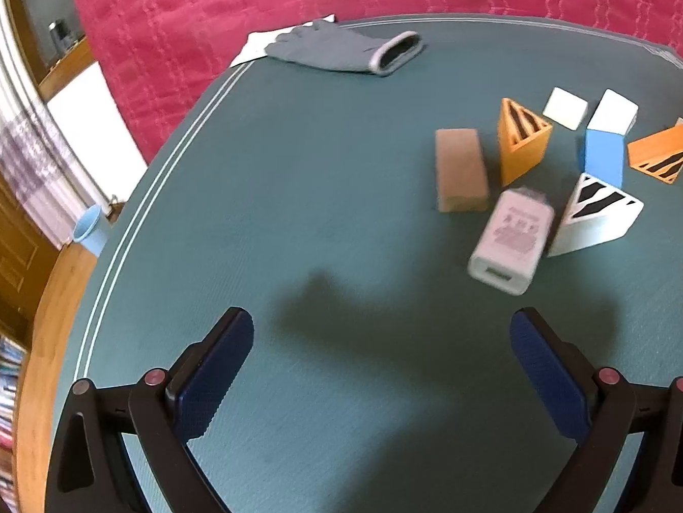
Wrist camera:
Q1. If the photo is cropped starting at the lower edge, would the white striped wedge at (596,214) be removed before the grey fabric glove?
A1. yes

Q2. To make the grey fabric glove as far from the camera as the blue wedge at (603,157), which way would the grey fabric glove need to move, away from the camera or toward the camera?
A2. toward the camera

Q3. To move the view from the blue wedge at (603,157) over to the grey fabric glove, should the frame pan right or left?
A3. left

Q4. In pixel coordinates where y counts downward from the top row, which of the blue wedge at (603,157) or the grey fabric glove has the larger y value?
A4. the blue wedge

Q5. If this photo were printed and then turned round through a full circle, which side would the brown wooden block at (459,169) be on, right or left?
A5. right

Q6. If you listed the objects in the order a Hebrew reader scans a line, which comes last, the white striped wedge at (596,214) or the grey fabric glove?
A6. the grey fabric glove

